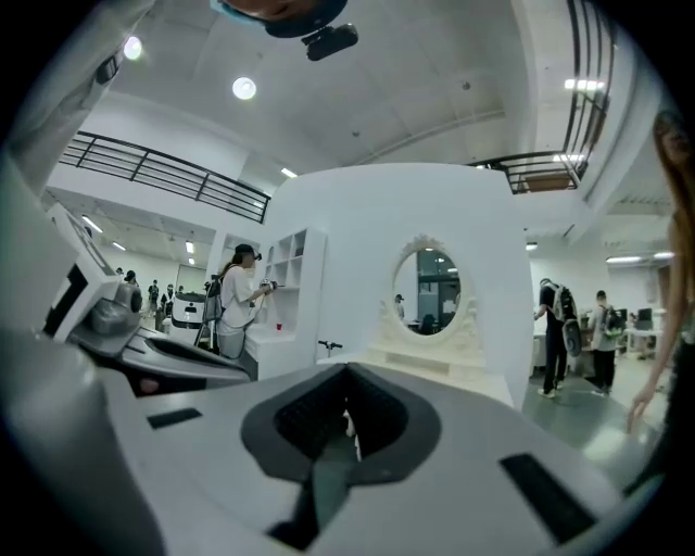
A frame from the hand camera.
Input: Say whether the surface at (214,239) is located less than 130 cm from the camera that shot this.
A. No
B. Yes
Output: A
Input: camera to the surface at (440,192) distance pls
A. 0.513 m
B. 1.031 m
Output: B
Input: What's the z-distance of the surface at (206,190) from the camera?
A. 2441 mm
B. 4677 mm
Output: A
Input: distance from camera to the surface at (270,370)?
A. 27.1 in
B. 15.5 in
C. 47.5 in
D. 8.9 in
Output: C
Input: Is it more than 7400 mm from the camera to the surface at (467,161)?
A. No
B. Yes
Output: A
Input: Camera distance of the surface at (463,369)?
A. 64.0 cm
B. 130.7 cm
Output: A
